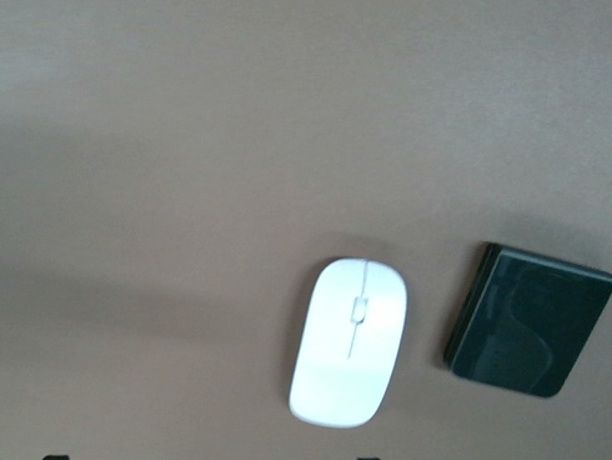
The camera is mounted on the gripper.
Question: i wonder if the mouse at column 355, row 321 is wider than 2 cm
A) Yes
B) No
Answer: A) Yes

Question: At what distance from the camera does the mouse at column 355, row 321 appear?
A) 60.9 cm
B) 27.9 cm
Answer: B) 27.9 cm

